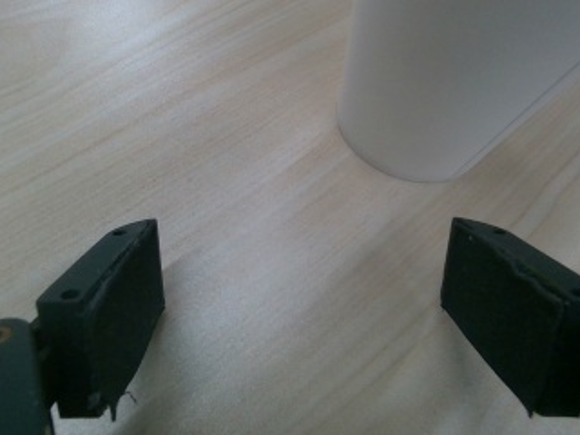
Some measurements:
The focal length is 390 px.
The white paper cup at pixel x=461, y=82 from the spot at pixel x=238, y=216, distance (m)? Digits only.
0.071

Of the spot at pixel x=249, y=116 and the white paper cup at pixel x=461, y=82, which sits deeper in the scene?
spot at pixel x=249, y=116

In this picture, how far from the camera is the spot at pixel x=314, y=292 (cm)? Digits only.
11.5

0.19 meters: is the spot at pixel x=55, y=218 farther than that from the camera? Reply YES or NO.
NO

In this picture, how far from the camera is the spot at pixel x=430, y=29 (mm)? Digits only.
89

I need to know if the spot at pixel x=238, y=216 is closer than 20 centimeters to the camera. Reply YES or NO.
YES

